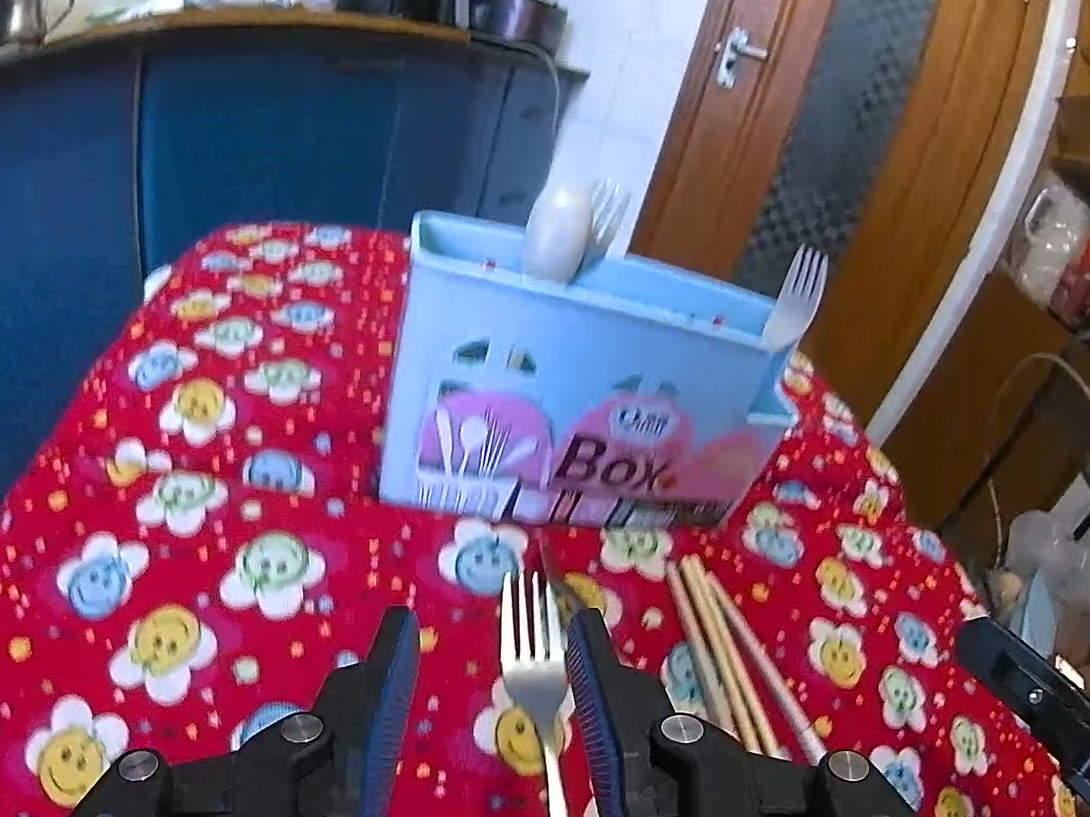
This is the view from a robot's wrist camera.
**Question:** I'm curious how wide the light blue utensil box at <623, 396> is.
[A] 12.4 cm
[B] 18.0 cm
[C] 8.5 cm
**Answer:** A

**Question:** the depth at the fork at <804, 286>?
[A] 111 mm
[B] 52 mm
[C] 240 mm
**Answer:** C

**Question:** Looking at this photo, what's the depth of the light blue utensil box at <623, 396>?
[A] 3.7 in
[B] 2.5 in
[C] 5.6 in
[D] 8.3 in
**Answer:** D

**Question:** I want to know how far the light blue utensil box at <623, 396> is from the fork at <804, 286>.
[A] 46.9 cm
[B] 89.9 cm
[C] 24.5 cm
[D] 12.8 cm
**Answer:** D

